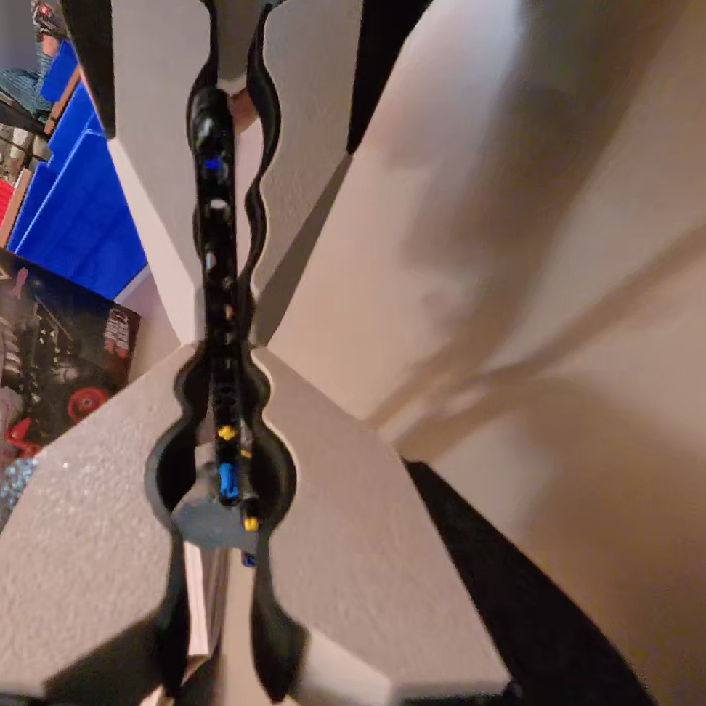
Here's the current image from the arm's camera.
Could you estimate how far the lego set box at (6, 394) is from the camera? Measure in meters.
About 0.352 m.

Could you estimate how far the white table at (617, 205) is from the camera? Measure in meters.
About 0.189 m.

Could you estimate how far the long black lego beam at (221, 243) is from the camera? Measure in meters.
About 0.124 m.

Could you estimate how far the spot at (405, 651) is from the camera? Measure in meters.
About 0.068 m.

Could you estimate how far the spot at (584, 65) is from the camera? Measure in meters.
About 0.223 m.

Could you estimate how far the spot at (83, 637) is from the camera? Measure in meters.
About 0.060 m.

